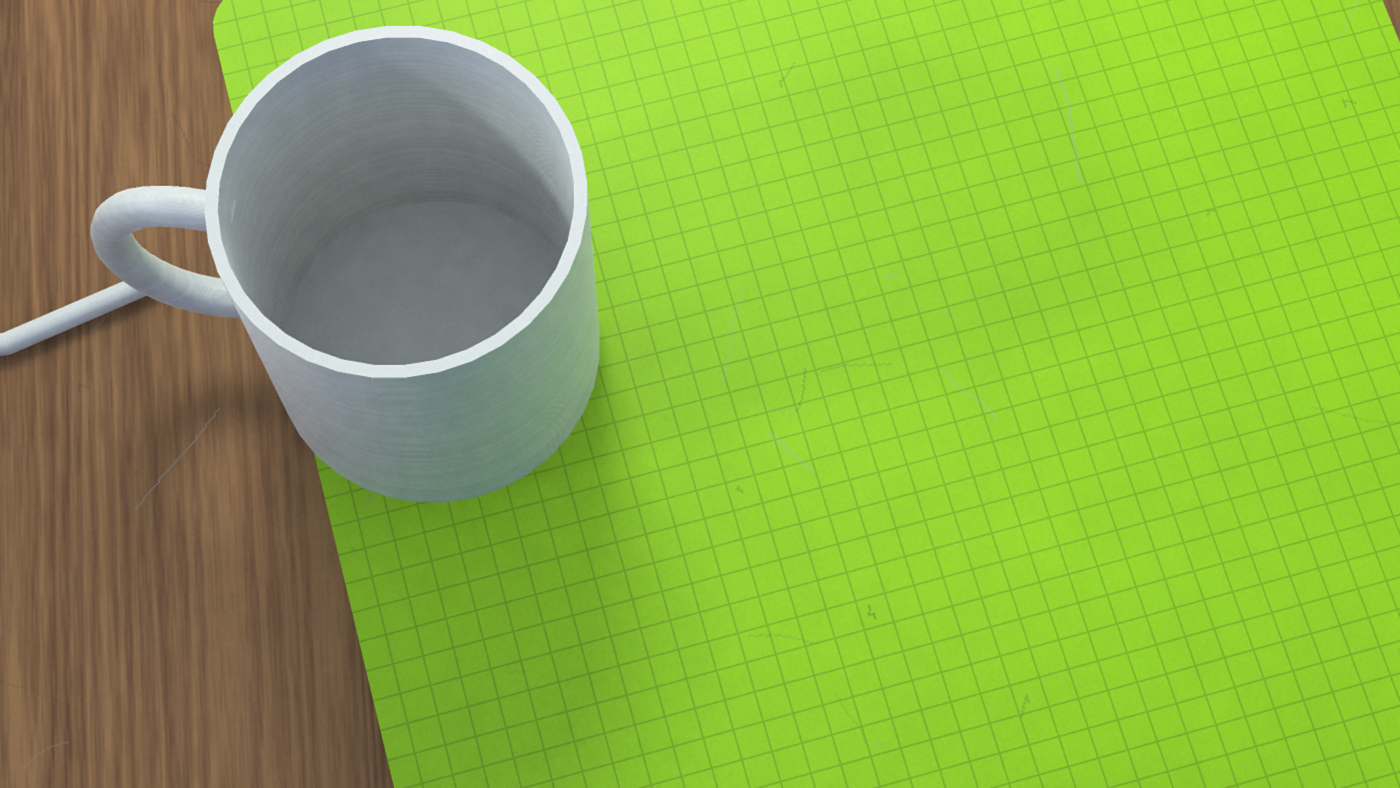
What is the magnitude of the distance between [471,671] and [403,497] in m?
0.05

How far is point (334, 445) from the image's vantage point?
1.988 feet

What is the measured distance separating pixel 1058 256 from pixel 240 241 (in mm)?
225

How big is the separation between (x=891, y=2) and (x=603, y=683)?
0.700 feet

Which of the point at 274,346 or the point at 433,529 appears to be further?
the point at 433,529

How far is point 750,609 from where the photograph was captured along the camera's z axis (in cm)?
62.6

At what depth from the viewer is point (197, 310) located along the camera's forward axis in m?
0.62

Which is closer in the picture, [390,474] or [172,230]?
[390,474]

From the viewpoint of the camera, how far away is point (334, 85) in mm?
579

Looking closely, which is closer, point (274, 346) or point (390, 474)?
point (274, 346)

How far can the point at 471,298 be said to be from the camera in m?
0.65

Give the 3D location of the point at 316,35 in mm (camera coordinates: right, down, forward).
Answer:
(-109, -102, 678)

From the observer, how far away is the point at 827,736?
61.6 centimetres

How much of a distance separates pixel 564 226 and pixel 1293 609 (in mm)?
216

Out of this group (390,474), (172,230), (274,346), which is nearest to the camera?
(274,346)

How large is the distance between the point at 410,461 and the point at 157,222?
0.09 meters

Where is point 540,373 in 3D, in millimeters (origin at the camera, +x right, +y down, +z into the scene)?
(-39, -5, 577)

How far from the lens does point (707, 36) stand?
26.74 inches

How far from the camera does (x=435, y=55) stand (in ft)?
1.88

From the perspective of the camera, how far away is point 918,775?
0.61 meters

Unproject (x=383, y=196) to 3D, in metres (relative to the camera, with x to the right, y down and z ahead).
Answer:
(-0.086, -0.054, 0.647)

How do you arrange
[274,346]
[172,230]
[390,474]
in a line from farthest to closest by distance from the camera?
1. [172,230]
2. [390,474]
3. [274,346]

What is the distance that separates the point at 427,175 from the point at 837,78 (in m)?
0.12
